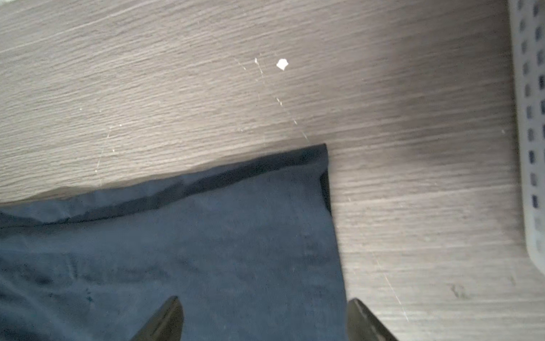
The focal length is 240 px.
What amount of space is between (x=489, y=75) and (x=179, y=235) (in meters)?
0.231

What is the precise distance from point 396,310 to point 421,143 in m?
0.102

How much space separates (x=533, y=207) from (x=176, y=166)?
0.231m

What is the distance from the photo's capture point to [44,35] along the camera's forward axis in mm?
230

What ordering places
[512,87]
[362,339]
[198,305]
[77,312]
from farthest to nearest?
1. [77,312]
2. [198,305]
3. [512,87]
4. [362,339]

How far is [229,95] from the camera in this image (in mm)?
185

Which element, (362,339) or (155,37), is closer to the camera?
(362,339)

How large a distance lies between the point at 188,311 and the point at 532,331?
221 millimetres

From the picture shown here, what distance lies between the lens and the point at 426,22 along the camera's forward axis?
0.155 meters

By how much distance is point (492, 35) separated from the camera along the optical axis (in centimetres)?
14.7

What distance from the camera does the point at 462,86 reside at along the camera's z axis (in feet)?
0.493

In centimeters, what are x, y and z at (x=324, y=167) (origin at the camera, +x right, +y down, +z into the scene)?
(3.5, -0.2, 16.7)

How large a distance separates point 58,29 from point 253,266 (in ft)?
0.893

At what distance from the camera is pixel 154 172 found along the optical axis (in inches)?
7.78

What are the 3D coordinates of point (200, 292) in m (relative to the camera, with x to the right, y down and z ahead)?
(-0.056, 0.088, 0.186)

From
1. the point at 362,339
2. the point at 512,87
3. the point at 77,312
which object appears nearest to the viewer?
the point at 362,339

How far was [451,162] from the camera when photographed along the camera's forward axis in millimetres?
151

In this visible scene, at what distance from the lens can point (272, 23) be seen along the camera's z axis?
0.178 m

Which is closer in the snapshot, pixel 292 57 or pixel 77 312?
pixel 292 57

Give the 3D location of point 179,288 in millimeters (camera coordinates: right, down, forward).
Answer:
(-74, 87, 190)

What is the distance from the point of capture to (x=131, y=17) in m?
0.208

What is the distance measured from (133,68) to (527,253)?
0.989 feet
